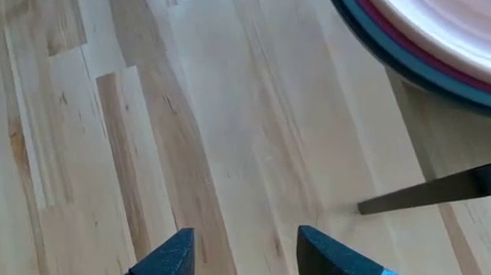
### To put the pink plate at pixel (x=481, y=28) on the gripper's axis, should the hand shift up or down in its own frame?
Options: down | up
up

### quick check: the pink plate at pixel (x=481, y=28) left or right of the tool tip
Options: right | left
right

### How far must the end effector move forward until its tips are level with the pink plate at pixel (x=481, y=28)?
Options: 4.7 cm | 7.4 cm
4.7 cm

